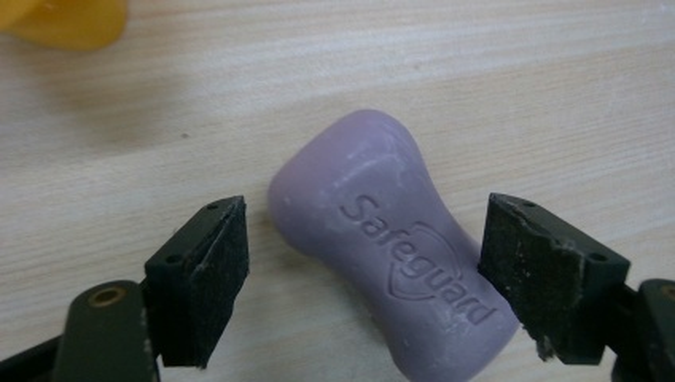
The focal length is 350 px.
Prompt: Depth check: which is nearer the camera, the point at (59,102) or the table located at (516,88)?
(A) the table located at (516,88) (B) the point at (59,102)
Response: (B)

Prompt: Depth check: which is nearer the camera, the point at (344,167) or the point at (647,115)?
(A) the point at (647,115) (B) the point at (344,167)
Response: (B)

Prompt: Depth check: which is nearer the camera, the point at (195,145) or the point at (187,325)?
(A) the point at (187,325) (B) the point at (195,145)
Response: (A)

Prompt: Depth check: which is nearer the camera, the purple soap bar located at (390,245) or the point at (261,303)?
(A) the point at (261,303) (B) the purple soap bar located at (390,245)
Response: (B)

Prompt: Tell me the distance between the camera and the point at (460,338).
(A) 0.098 metres (B) 0.176 metres (C) 0.054 metres
Response: (A)

Prompt: Calculate the distance from the purple soap bar located at (390,245) to the table located at (516,88).
(A) 0.195 metres (B) 0.042 metres (C) 0.019 metres (D) 0.091 metres
Response: (D)

Prompt: I want to know how far the point at (187,325) is from the point at (195,145).
(A) 0.041 metres (B) 0.067 metres (C) 0.025 metres (D) 0.015 metres
Response: (B)

